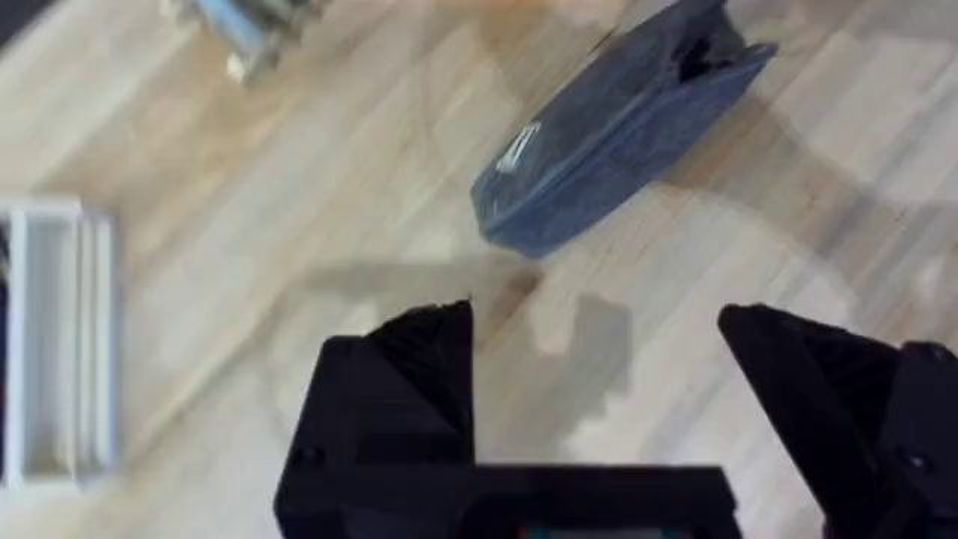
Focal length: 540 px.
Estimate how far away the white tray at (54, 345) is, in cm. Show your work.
Physical span ≈ 18.2 cm
Edges: (60, 196), (60, 476)
Span in the image = 476 − 196 = 280 px
Depth = focal length × physical span / span in the image = 540 × 18.2 / 280 = 35.1 cm
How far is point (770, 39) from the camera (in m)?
0.442
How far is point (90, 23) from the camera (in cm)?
40.6
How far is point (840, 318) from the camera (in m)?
0.428
